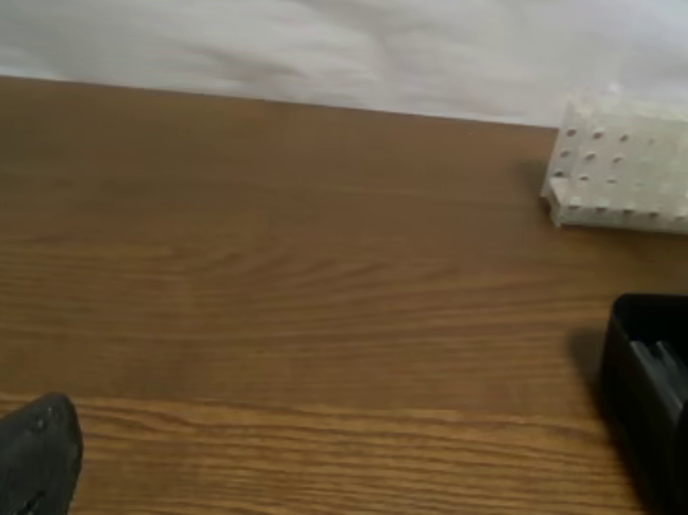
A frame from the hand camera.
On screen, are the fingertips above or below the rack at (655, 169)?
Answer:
below
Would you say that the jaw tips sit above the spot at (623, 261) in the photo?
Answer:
no
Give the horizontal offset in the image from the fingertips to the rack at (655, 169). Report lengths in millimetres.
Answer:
right: 206 millimetres
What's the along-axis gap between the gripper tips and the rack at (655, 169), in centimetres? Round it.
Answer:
36 centimetres
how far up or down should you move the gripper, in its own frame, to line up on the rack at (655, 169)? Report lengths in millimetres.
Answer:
down: 104 millimetres
